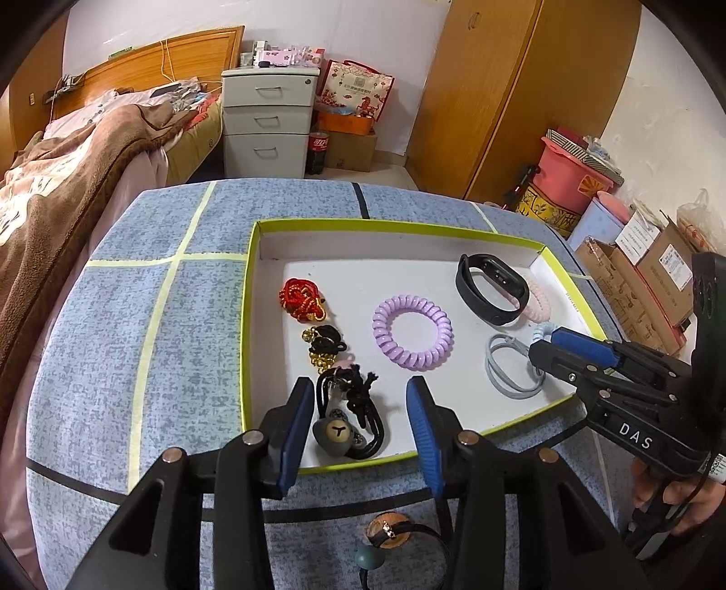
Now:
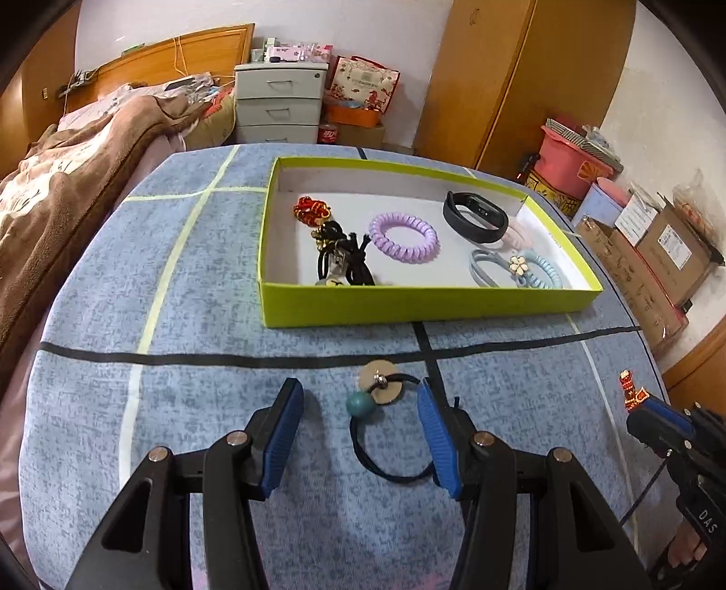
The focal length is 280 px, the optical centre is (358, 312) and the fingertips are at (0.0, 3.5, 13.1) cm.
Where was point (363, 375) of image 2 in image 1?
[370, 528]
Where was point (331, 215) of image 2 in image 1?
[325, 315]
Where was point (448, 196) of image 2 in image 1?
[461, 261]
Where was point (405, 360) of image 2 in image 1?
[414, 500]
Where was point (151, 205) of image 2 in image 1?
[115, 276]
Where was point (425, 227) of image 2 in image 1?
[438, 314]
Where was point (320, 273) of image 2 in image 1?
[320, 406]
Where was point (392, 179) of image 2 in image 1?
[397, 241]
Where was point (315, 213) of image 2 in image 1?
[306, 310]
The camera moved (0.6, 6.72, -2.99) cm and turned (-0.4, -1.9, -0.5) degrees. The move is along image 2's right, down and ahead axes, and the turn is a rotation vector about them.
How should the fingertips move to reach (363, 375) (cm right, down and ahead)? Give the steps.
Same point in image 1: (370, 528)
Lens distortion: too large to triangulate
Estimated depth ≈ 12.9 cm
Right of the camera = (x - centre x) × depth / focal length = (363 - 358) × 12.9 / 280 = 0.2 cm
Down from the camera = (y - centre y) × depth / focal length = (375 - 312) × 12.9 / 280 = 2.9 cm
Offset = (right, down, depth) - fingertips = (0.2, 2.9, 12.9) - (0.0, 3.5, 13.1) = (0.2, -0.6, -0.2) cm
Is that point where the fingertips would close? yes
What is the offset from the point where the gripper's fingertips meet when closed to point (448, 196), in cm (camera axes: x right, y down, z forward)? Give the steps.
Same point in image 1: (461, 261)
Lens distortion: too large to triangulate
Estimated depth ≈ 23.5 cm
Right of the camera ≈ 8.3 cm
Down from the camera ≈ -10.8 cm
Offset = (right, down, depth) - fingertips = (8.3, -10.8, 23.5) - (0.0, 3.5, 13.1) = (8.3, -14.3, 10.4) cm
Is that point where the fingertips would close? no
